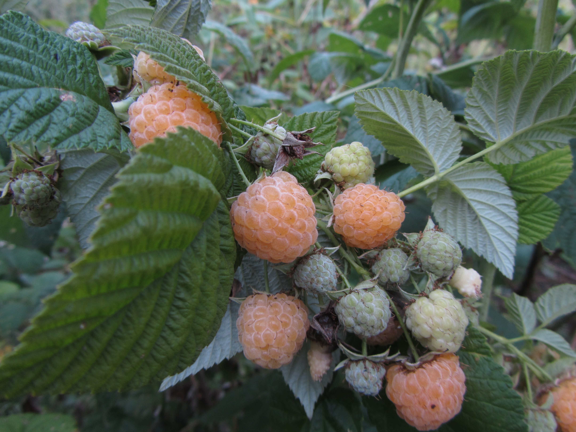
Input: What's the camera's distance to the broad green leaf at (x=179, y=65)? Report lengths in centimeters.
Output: about 8.7 centimeters
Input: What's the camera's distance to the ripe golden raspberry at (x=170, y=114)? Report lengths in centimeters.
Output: about 8.4 centimeters
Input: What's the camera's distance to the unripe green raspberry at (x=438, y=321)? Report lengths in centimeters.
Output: about 9.4 centimeters
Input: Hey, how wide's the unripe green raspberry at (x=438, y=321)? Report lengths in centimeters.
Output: about 1.4 centimeters
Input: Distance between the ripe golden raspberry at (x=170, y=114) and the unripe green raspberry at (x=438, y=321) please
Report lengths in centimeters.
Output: about 7.9 centimeters
